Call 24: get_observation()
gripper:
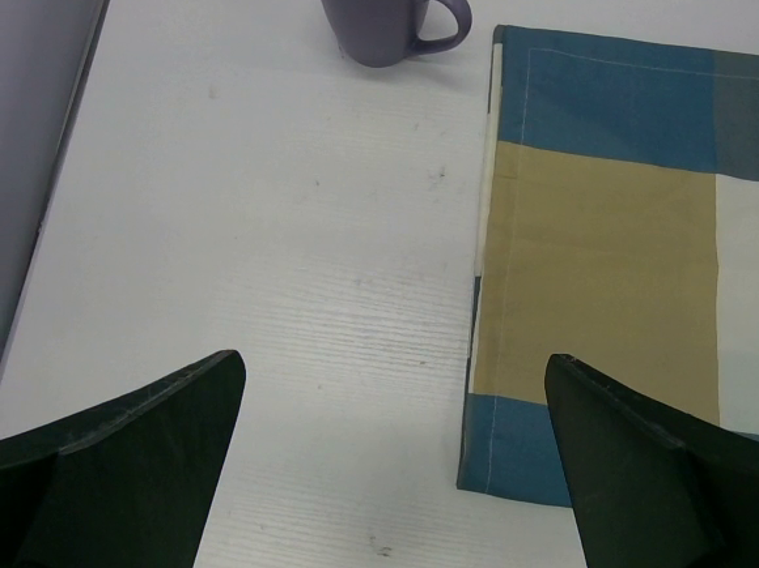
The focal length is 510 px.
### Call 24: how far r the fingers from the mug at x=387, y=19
28.1 centimeters.

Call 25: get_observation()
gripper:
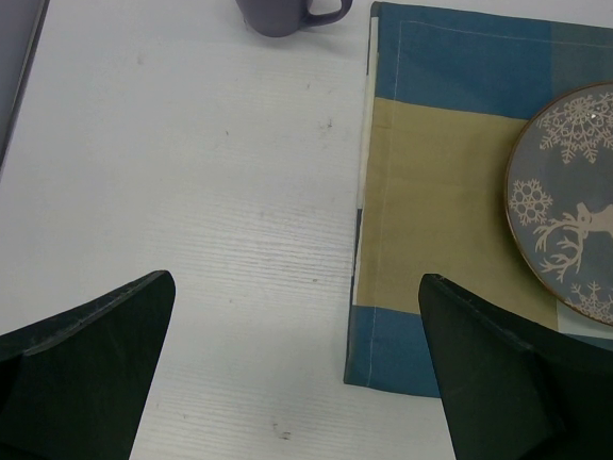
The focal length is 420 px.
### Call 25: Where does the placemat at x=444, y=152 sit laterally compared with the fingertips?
Right 12.7 centimeters.

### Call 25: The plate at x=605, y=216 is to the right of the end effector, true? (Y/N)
Y.

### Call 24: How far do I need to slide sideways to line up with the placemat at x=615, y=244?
Right 15.6 centimeters.

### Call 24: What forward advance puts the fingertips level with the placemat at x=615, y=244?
19.6 centimeters.

